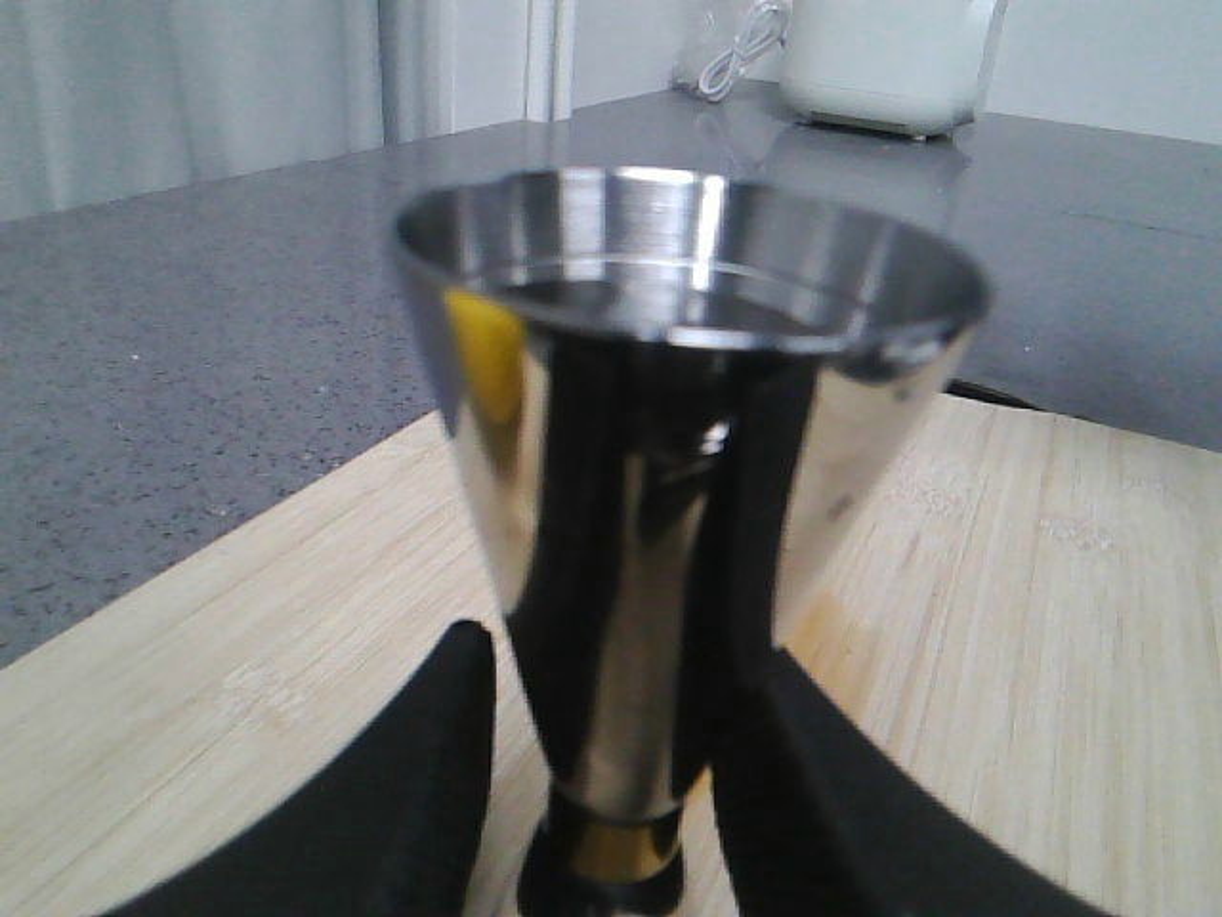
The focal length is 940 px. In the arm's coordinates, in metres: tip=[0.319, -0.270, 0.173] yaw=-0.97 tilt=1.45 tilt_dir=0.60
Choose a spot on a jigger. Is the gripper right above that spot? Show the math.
Jigger: at (684, 363)
Going straight down, the gripper lands at: (609, 686)
Offset right in the picture ≈ 0.001 m
Offset up in the picture ≈ -0.036 m, ignoring height (the point only appears above the landing spot because of the viewpoint)
Picture right, in the arm's axes = (cos(yaw), sin(yaw)) = (cos(-0.97), sin(-0.97)) = (0.565, -0.825)
Picture up, in the arm's axes = (-sin(yaw), cos(yaw)) = (0.825, 0.565)
Move = offset right × picture right + offset up × picture up = 0.001 × (0.565, -0.825) + (-0.036) × (0.825, 0.565) = (-0.029, -0.021) m
New position = tip + move = (0.319, -0.270) + (-0.029, -0.021) = (0.290, -0.291) m
Length of the move = √((-0.029)² + (-0.021)²) = 0.036 m
Lined up (within 0.02 m)? 0.036 ≥ 0.02, so no
